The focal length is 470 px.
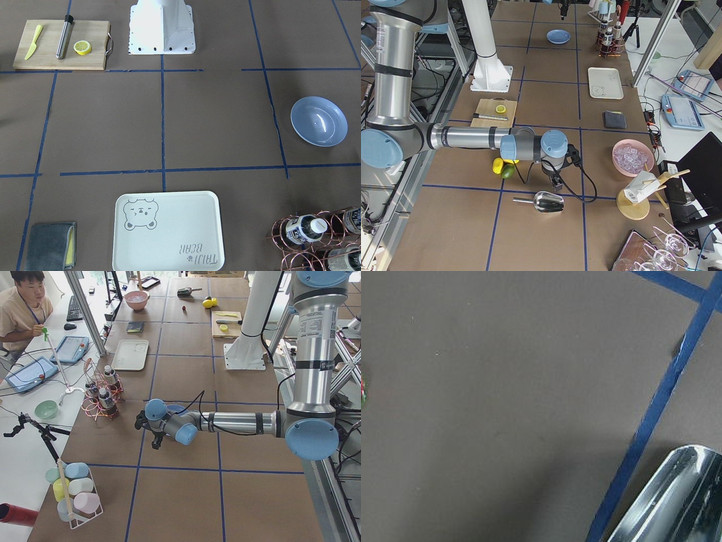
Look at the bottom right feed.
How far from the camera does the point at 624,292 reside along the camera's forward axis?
1.067 feet

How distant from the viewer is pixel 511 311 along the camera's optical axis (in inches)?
13.19

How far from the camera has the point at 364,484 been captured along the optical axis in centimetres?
35.0

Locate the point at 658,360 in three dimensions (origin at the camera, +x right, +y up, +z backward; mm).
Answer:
(81, 31, -323)

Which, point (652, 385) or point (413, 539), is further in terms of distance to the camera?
point (413, 539)

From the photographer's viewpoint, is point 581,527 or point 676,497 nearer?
point 676,497

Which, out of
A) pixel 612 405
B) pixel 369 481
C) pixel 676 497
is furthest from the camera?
pixel 369 481

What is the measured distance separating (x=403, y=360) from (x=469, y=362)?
0.049 metres

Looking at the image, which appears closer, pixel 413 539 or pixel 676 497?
pixel 676 497

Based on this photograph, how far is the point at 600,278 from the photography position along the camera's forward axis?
327mm

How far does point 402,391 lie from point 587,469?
0.472 ft

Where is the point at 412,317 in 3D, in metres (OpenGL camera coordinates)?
(-0.093, 0.065, -0.344)

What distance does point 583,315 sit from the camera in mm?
329

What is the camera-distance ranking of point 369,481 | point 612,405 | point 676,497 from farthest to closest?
point 369,481 > point 612,405 > point 676,497

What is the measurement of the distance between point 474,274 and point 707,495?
219 mm

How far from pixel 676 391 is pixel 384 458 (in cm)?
21.3

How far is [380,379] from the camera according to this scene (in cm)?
34.7

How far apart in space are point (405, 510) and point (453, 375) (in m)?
0.103

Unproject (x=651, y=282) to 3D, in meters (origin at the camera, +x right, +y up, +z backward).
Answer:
(0.076, 0.085, -0.323)

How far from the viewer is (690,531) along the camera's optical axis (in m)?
0.305

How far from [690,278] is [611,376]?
3.37 inches

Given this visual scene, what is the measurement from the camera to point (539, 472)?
1.097 ft

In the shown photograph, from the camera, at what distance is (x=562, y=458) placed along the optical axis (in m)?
0.332
